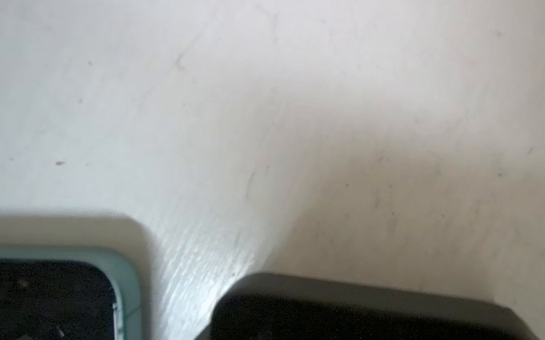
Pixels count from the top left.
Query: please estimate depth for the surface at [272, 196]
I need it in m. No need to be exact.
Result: approx. 0.10 metres
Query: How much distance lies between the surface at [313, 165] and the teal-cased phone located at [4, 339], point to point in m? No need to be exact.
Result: approx. 0.10 metres
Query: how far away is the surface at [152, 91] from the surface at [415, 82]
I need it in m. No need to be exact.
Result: approx. 0.08 metres
